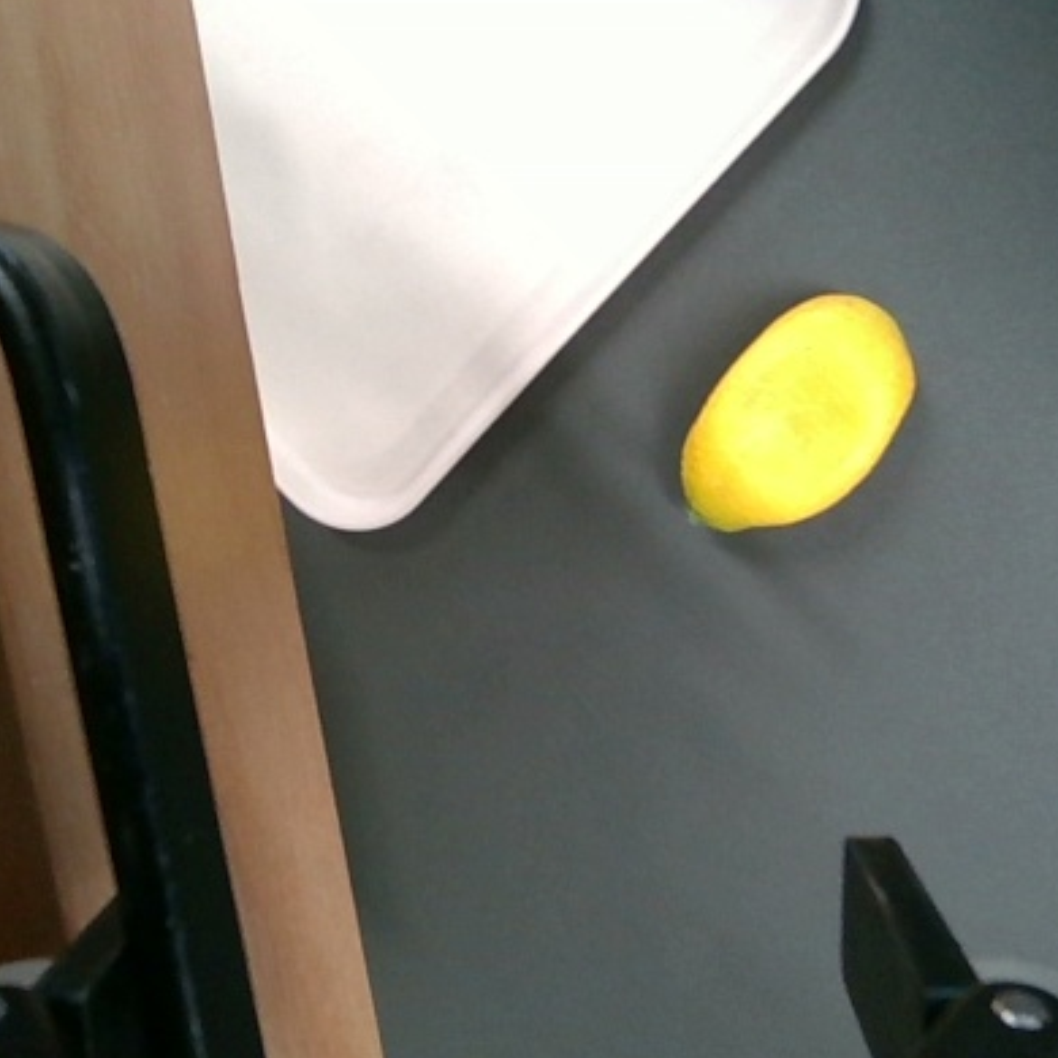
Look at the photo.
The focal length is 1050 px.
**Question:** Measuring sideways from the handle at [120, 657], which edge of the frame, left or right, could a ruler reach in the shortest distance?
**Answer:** left

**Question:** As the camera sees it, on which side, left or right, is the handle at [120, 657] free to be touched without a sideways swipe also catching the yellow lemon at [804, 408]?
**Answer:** left

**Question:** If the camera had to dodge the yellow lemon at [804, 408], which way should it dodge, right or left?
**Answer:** left

